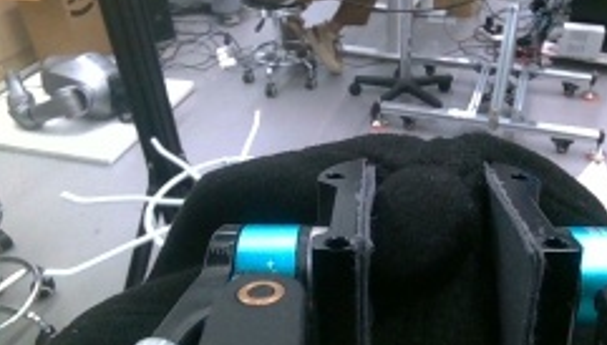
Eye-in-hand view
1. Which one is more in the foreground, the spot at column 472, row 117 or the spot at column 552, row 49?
The spot at column 472, row 117.
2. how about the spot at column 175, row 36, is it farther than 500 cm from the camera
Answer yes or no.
No.
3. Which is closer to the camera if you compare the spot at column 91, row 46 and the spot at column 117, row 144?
The spot at column 117, row 144.
